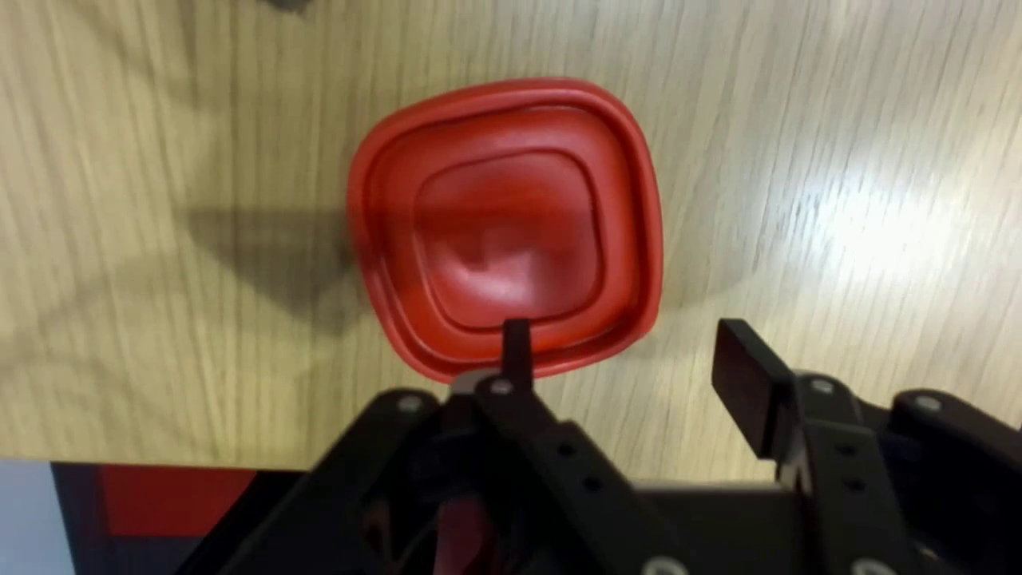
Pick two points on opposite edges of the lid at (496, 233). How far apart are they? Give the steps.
Real size: about 11.0 cm
Opposite edges: (358, 260), (659, 202)
Size in the image = sqrt((659 - 358)^2 + (260 - 202)^2) = 307 px
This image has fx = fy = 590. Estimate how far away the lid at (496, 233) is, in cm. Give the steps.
Distance = focal length * real size / size in the image = 590 * 11.0 / 307 = 21.1 cm
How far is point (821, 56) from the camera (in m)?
0.21
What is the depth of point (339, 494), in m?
0.09
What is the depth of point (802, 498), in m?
0.09
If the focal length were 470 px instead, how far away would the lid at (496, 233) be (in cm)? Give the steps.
Distance = focal length * real size / size in the image = 470 * 11.0 / 307 = 16.8 cm
